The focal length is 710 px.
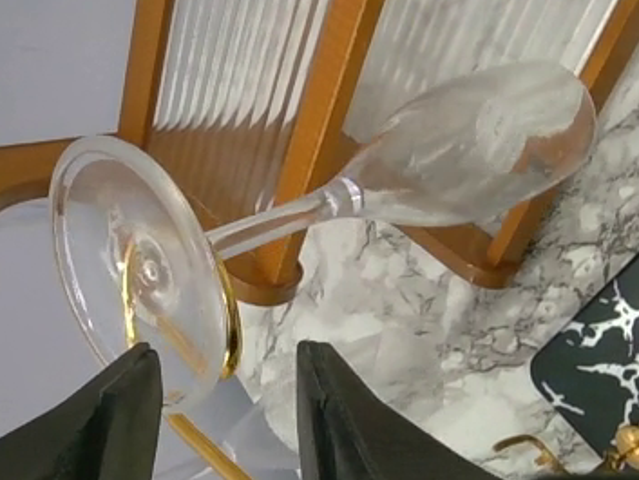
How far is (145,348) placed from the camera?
0.445 feet

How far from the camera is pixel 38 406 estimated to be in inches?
22.75

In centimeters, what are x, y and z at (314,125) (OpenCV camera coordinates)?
(-0.3, -4.6, 29.0)

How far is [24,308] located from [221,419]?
0.683 feet

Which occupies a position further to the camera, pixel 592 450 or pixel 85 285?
pixel 592 450

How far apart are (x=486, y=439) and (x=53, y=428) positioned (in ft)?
1.334

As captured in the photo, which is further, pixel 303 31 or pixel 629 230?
pixel 629 230

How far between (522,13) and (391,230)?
15.8 centimetres

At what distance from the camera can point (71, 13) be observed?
0.530 meters

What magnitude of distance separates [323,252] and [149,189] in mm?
376

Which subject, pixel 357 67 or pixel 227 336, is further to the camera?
pixel 357 67

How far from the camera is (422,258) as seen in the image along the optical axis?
0.467 metres

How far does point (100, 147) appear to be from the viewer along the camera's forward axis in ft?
0.539

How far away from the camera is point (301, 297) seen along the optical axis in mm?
559

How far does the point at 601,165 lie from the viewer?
37.4 cm

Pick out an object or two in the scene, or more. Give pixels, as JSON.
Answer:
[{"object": "clear wine glass", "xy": [473, 147]}]

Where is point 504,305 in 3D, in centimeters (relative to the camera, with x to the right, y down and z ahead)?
(10.9, 3.9, 43.1)

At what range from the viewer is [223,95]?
341 millimetres
